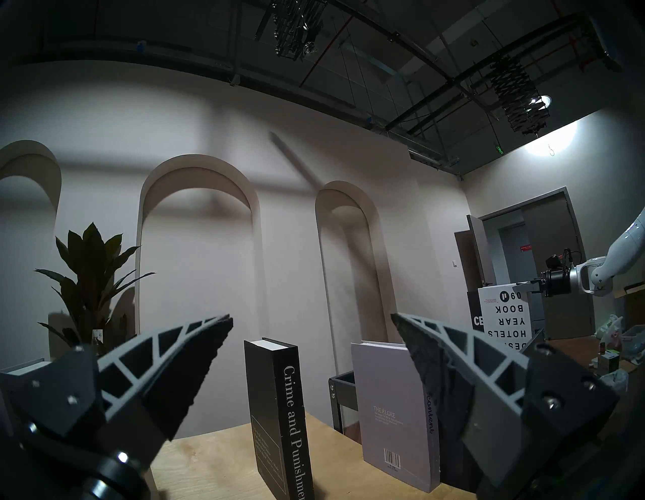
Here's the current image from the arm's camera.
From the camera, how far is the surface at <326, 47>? 11.2 feet.
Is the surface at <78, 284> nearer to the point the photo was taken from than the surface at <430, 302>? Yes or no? Yes.
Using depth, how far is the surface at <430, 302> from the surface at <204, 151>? 8.5 feet.
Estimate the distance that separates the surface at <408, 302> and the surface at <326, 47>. 12.7 feet.
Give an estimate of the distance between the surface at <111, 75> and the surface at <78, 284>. 5.3 feet.
